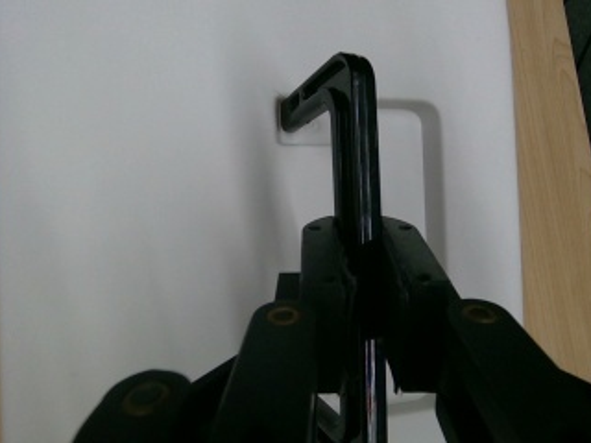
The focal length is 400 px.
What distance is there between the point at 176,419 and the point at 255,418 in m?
0.011

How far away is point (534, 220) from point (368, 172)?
0.309 metres

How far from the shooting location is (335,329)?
7.6cm

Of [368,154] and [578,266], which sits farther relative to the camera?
[578,266]

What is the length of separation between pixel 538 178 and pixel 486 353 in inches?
13.52

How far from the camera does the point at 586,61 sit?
3.890ft

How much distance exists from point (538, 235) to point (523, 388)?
34.2 cm

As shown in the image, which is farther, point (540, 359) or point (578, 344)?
point (578, 344)

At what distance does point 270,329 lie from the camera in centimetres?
6.8

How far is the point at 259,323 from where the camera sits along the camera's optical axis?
0.228 ft

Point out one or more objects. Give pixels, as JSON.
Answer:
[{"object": "black hinged lid handle", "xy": [353, 139]}]

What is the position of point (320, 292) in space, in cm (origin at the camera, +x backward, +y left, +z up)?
(-7.9, -0.5, -1.4)

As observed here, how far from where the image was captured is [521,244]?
0.335m

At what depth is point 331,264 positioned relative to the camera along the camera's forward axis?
0.289 ft

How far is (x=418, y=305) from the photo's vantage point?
7.5 centimetres

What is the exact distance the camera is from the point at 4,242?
23.8 cm

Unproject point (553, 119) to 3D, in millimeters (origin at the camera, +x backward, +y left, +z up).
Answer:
(-347, -234, 93)

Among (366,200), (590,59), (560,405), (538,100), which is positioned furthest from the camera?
(590,59)
